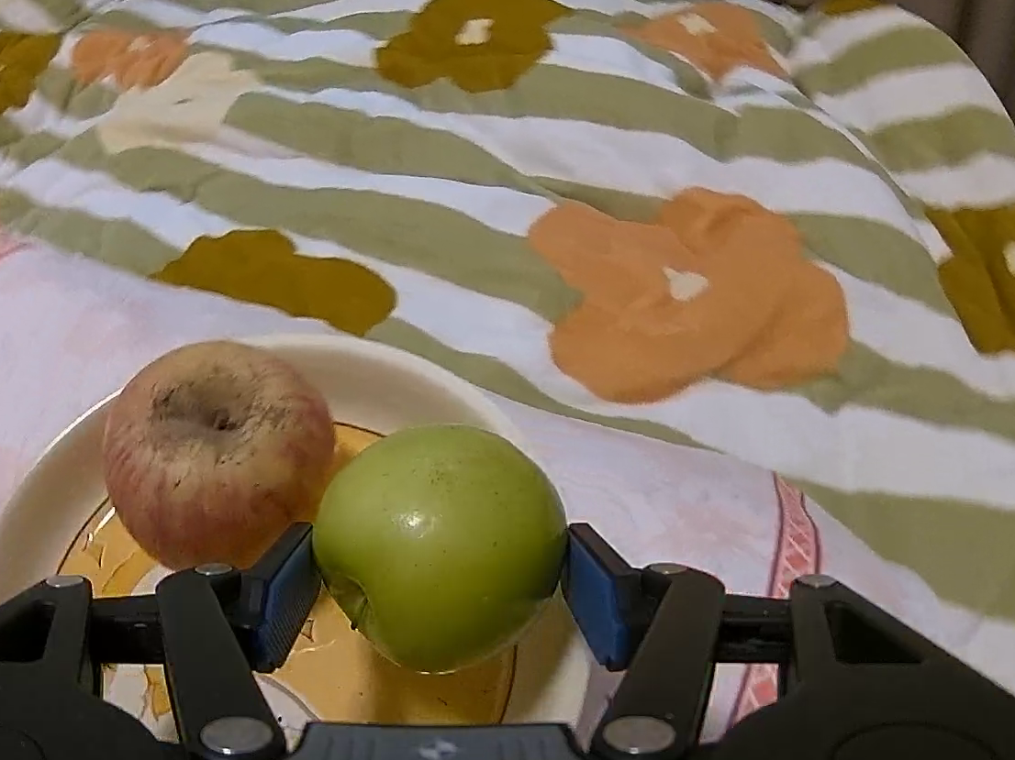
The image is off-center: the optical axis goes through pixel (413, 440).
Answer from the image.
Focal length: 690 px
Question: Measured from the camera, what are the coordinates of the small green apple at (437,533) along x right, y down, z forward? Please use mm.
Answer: [1, 28, 118]

